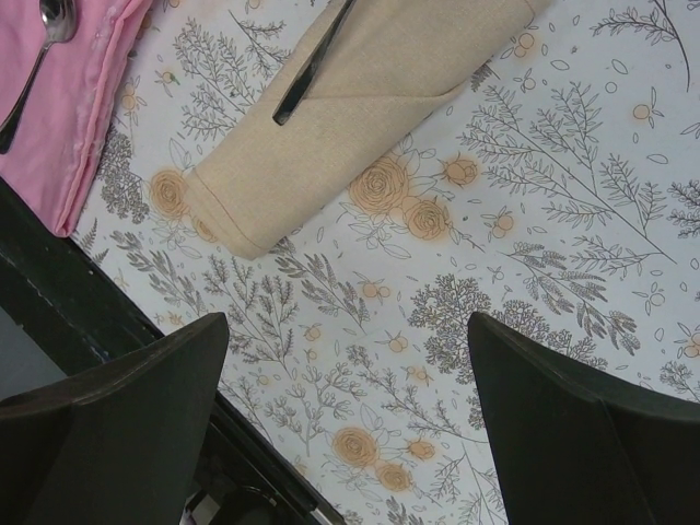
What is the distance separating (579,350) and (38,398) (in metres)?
0.30

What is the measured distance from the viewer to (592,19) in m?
0.24

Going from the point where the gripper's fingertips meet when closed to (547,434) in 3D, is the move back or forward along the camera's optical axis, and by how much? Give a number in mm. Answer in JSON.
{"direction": "back", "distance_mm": 60}

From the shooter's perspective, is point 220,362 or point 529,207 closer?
point 220,362

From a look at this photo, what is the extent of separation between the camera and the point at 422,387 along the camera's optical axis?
0.33 meters

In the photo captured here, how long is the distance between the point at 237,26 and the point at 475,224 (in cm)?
21.4

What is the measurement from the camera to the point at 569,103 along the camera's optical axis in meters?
0.26

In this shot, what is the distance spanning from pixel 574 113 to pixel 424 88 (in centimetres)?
9.2

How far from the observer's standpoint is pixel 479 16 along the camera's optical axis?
0.23 meters

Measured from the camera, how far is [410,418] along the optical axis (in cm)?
34.2

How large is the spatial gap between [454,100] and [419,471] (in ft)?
0.94

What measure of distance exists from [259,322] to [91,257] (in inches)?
6.74

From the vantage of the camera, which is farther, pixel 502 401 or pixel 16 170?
pixel 16 170

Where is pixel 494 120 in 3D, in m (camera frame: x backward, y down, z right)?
(-0.269, -0.092, 0.091)

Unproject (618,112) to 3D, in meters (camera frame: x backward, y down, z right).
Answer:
(-0.250, -0.091, 0.158)

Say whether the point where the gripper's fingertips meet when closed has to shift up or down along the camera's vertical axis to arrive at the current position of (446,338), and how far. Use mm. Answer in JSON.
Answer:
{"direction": "down", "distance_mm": 33}

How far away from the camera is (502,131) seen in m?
0.27

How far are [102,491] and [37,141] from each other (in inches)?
15.44

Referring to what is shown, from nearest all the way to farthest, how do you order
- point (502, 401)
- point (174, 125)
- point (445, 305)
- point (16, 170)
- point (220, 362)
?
1. point (502, 401)
2. point (220, 362)
3. point (445, 305)
4. point (174, 125)
5. point (16, 170)

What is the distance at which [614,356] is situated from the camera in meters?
0.29

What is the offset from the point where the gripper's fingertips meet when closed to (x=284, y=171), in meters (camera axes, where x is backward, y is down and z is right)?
(-0.137, -0.083, -0.042)

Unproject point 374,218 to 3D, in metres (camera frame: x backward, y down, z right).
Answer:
(-0.307, -0.035, 0.017)

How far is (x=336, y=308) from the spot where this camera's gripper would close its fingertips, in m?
0.18

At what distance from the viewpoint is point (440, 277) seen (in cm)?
30.5

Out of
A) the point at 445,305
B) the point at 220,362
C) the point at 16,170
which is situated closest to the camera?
the point at 220,362

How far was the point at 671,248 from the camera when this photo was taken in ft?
0.86

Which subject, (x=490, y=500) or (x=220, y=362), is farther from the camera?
(x=490, y=500)
